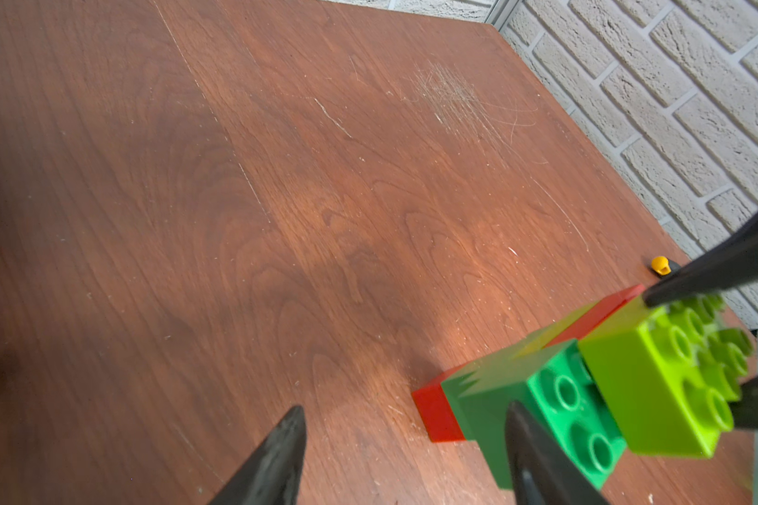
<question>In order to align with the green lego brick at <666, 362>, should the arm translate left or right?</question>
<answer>right</answer>
